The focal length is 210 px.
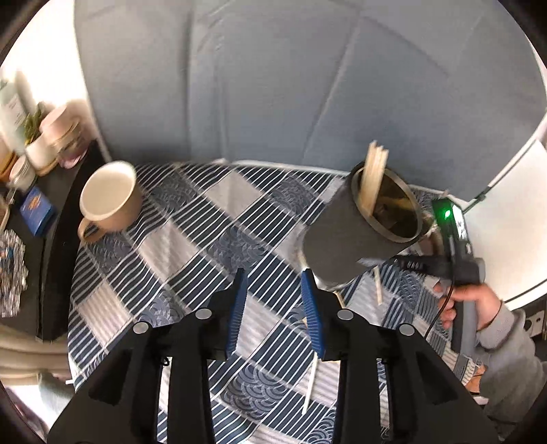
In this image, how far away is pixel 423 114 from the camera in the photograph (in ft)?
0.908

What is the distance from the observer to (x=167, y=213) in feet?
1.014

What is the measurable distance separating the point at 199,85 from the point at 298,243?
0.283 metres

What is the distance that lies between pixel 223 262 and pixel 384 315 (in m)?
0.286

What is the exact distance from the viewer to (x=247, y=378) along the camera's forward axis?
22.3 cm

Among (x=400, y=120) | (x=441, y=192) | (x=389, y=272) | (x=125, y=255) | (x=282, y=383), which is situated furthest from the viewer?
(x=441, y=192)

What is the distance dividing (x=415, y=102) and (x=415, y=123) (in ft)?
0.167

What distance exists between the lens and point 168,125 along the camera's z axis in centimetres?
28.6

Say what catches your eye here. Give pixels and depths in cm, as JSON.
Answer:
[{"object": "beige mug", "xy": [109, 198], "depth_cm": 25.0}, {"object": "patterned tablecloth", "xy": [191, 239], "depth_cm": 30.0}, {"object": "dark cylindrical holder", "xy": [358, 225], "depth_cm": 19.2}, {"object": "pale chopstick", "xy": [310, 385], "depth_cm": 22.9}]

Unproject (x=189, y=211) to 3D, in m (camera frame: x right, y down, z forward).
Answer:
(-0.131, -0.019, 0.321)

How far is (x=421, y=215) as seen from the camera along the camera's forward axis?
0.206 metres

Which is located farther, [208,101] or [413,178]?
[413,178]

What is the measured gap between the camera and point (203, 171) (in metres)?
0.362

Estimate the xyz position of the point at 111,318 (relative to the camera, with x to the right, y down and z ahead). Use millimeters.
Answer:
(-225, 136, 212)

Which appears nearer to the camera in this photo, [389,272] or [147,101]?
[147,101]

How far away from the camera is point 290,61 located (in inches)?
8.44

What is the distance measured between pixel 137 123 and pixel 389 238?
1.264 feet

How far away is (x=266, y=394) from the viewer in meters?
0.216
